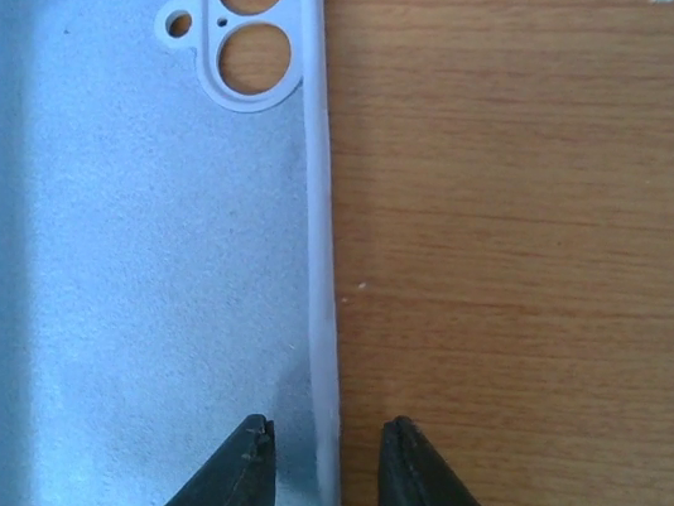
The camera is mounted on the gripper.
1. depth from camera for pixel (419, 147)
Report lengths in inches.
4.0
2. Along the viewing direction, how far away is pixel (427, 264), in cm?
9.9
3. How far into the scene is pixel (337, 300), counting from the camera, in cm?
10.1
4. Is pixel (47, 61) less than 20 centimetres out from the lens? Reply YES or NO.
YES
